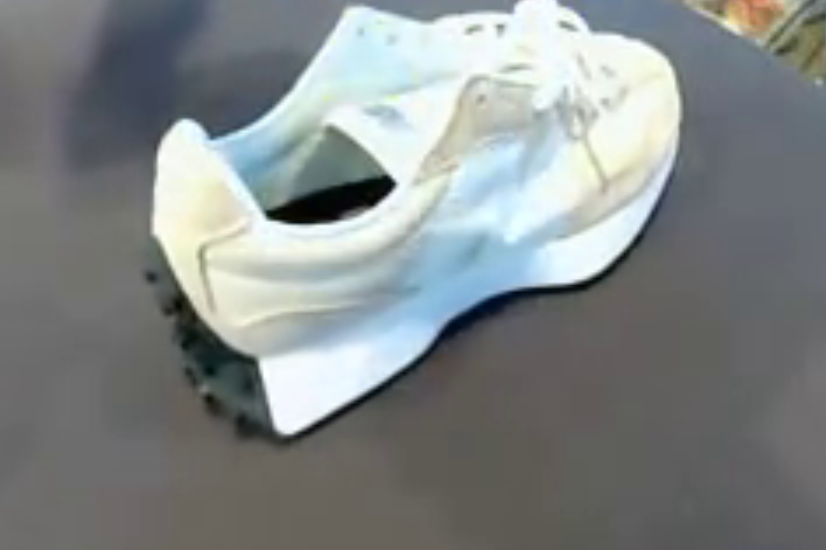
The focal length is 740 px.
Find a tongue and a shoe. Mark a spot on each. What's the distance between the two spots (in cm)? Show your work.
Tongue: at (397, 127), depth ~ 27.7 cm
Shoe: at (488, 152), depth ~ 27.5 cm
Gap in the image plane ~ 3.6 cm
Depth gap = 27.7 - 27.5 = 0.2 cm
Distance = sqrt(gap in the image plane**2 + depth gap**2) = sqrt(3.6**2 + 0.2**2) = 3.6 cm
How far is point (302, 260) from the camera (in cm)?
25.6
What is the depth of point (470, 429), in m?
0.297
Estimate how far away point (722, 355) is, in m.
0.307
